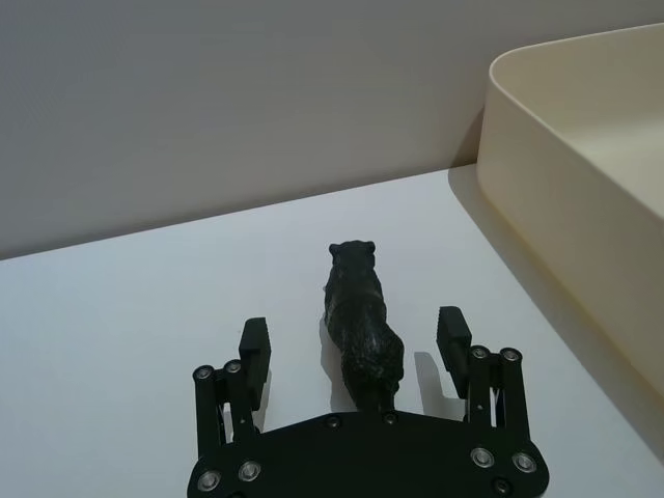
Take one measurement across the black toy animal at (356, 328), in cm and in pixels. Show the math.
Real span ≈ 2.4 cm
Edge pixels: (330, 336), (386, 320)
Span in the image = √((386 - 330)² + (336 - 320)²) = 58 px
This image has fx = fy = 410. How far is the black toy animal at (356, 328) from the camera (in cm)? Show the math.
Distance from the camera = focal length × real span / span in the image = 410 × 2.4 / 58 = 17.0 cm
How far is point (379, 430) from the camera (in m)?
0.12
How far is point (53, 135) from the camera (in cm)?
21.3
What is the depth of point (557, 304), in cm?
22.2
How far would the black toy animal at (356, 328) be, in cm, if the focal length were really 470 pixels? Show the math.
Distance from the camera = focal length × real span / span in the image = 470 × 2.4 / 58 = 19.4 cm
